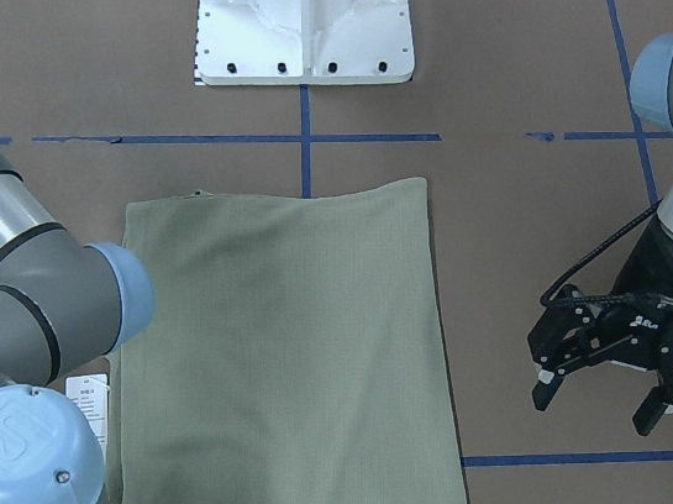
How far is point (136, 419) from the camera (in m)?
0.839
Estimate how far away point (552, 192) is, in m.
0.983
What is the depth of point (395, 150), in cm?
100.1
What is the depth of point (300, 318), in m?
0.887
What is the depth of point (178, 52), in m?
1.036
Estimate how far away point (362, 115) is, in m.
1.015
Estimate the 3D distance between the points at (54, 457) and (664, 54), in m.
0.550
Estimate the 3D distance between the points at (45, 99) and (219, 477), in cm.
52.0
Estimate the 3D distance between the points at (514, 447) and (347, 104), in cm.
46.0
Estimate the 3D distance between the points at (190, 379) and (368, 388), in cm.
17.9
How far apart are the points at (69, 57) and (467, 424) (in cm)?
65.1
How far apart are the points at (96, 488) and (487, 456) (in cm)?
45.4
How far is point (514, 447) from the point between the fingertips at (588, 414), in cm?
16.8
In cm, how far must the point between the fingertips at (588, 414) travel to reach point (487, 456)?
17.4
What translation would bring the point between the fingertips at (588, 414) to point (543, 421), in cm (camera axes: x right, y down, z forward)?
0.0, 2.0, 17.5
